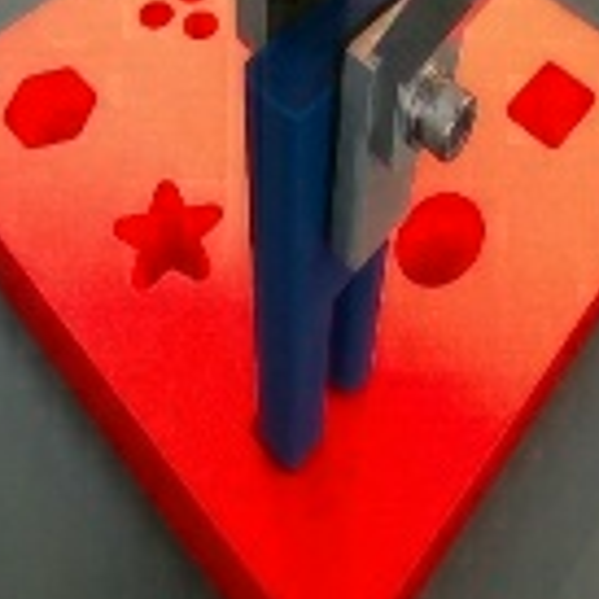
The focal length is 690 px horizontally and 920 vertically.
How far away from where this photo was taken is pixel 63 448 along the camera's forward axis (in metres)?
0.25

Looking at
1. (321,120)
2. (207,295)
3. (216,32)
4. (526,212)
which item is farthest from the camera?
(216,32)

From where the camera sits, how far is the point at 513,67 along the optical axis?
285mm

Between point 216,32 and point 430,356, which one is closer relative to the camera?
point 430,356

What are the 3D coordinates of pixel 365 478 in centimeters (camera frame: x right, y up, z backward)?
(1.9, -3.9, -19.8)

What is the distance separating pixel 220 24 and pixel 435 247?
0.379 feet

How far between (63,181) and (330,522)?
13.4 cm

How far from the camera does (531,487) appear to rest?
253 millimetres

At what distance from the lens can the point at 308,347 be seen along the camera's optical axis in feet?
0.51

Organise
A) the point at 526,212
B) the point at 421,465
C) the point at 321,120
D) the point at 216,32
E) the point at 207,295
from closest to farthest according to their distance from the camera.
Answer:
1. the point at 321,120
2. the point at 421,465
3. the point at 207,295
4. the point at 526,212
5. the point at 216,32

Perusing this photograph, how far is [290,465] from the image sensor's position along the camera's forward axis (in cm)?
19.5

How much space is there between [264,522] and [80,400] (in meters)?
0.10

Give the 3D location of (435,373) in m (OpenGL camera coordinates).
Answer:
(0.042, -0.018, -0.215)

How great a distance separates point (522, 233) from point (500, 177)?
21mm

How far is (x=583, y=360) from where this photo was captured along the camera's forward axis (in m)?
0.28

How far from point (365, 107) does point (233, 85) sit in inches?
6.83

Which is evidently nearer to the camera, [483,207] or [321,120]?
[321,120]

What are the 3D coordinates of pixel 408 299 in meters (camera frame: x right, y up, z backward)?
(0.036, 0.000, -0.228)

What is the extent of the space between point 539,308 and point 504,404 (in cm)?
3.2

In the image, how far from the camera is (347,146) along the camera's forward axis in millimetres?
117

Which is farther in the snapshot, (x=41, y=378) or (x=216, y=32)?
(x=216, y=32)

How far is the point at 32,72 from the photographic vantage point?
27.2cm

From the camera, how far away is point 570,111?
28.8 cm
